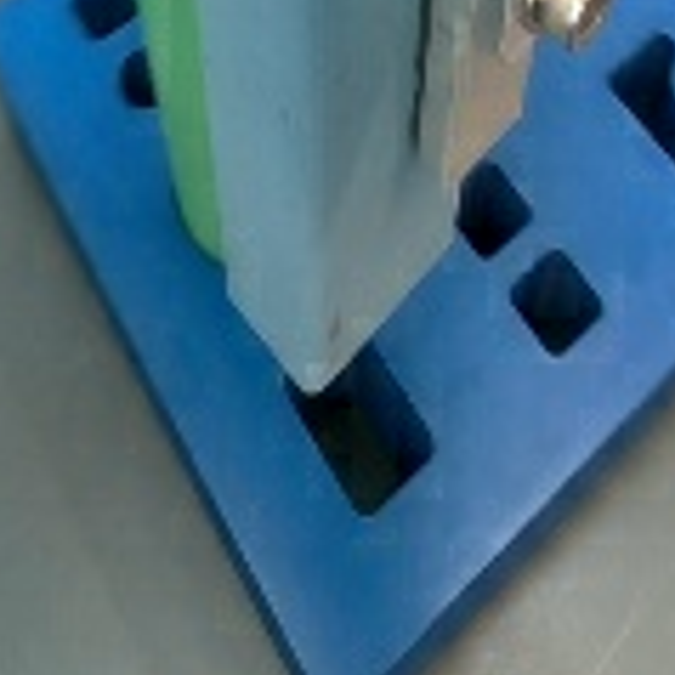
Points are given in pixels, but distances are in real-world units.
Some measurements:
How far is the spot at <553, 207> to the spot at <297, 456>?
I'd say 10.5 centimeters.
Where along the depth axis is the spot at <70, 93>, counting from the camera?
The spot at <70, 93> sits about 31.1 centimeters away.
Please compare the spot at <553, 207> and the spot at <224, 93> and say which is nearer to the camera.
Should be the spot at <224, 93>.
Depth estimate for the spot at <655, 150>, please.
That's 29.9 centimeters.
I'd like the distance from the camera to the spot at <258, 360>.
It's about 27.4 centimeters away.
